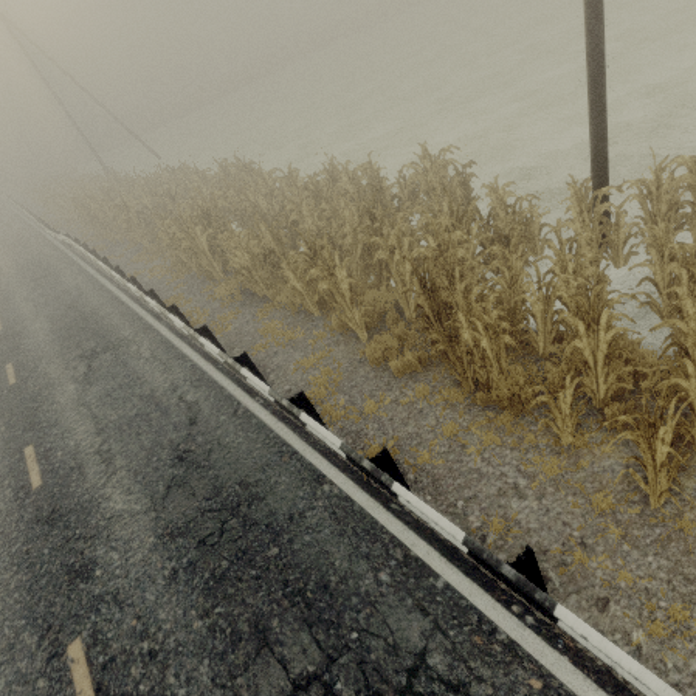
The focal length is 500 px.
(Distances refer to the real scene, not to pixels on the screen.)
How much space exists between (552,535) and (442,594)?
1321 mm

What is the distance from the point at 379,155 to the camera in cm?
2039

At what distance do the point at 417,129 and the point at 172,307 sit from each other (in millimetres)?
14192

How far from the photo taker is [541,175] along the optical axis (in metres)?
12.9

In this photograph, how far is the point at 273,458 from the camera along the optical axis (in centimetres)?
752

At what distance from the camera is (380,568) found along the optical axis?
5.30 metres

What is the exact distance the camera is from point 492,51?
27849 mm

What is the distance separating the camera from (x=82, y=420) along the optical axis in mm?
10830

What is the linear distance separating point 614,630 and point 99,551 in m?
6.81

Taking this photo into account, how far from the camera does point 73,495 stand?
879cm

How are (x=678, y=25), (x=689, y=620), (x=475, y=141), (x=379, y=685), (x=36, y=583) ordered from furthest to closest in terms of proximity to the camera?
(x=678, y=25)
(x=475, y=141)
(x=36, y=583)
(x=379, y=685)
(x=689, y=620)

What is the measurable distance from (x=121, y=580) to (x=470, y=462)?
192 inches

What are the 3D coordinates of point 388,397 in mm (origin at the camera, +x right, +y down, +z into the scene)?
(656, 791, 7639)

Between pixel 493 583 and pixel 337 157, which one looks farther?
pixel 337 157

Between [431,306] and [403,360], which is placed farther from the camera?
[403,360]

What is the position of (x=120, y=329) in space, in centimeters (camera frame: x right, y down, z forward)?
(-612, -44, 1436)

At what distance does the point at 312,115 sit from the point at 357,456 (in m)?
32.5

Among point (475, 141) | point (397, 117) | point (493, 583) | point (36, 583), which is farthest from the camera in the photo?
point (397, 117)

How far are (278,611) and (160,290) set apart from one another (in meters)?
12.8

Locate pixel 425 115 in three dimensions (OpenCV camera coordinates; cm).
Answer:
(358, -1027, 2269)

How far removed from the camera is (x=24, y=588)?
293 inches

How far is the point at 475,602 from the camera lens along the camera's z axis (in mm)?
4593

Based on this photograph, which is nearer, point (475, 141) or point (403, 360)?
point (403, 360)
